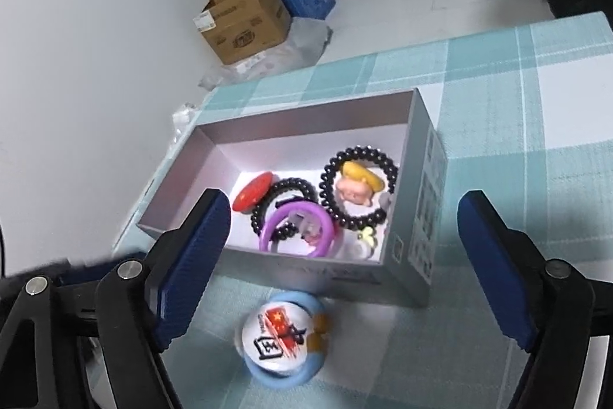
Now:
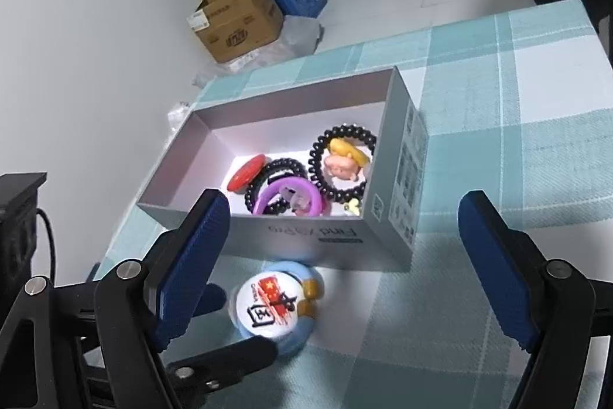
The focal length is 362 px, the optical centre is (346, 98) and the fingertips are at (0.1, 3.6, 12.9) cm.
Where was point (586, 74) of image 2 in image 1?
[612, 96]
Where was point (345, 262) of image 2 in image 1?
[358, 295]
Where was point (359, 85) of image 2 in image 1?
[377, 106]
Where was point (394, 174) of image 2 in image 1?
[414, 209]
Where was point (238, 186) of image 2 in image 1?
[244, 206]
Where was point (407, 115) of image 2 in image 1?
[428, 141]
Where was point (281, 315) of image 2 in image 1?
[289, 348]
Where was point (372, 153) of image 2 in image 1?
[389, 180]
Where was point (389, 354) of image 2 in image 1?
[403, 393]
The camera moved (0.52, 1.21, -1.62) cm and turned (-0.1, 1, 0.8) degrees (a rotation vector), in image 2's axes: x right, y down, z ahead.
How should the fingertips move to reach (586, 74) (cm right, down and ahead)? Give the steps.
In image 1: (612, 96)
Lens distortion: too large to triangulate
Depth ≈ 20.2 cm
Right of the camera ≈ 16.0 cm
Down from the camera ≈ -1.6 cm
From the fingertips = (right, down, depth) - fingertips = (16.0, -1.6, 20.2) - (0.1, 3.6, 12.9) = (15.9, -5.2, 7.3) cm
If I closed now, would that point be between the fingertips? no
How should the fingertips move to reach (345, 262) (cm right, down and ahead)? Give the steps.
In image 1: (358, 295)
Lens distortion: too large to triangulate
Depth ≈ 17.5 cm
Right of the camera ≈ 0.0 cm
Down from the camera ≈ 8.5 cm
From the fingertips = (right, down, depth) - fingertips = (0.0, 8.5, 17.5) - (0.1, 3.6, 12.9) = (-0.1, 4.9, 4.6) cm
If I closed now, would that point be between the fingertips? no
